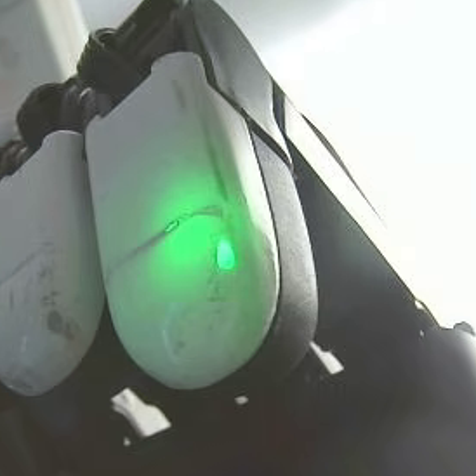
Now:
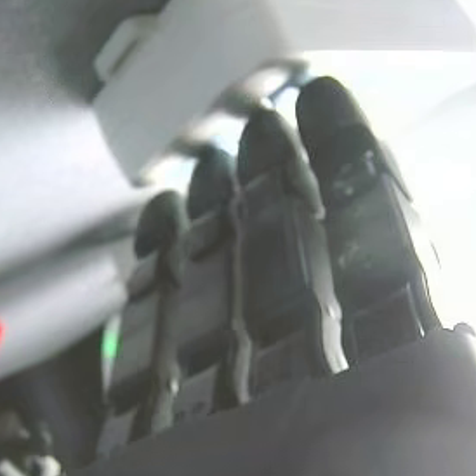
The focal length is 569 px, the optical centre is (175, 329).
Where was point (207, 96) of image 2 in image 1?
out of view
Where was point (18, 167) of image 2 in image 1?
out of view
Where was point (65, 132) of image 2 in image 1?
out of view
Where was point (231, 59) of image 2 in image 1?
out of view
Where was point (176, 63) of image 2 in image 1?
out of view
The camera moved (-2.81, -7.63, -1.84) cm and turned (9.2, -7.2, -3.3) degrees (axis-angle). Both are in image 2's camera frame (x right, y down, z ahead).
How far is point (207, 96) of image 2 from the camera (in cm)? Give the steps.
In image 1: out of view, so can't triangulate
Estimated depth ≈ 15.4 cm
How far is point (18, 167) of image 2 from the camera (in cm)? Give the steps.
In image 1: out of view, so can't triangulate
Estimated depth ≈ 20.9 cm
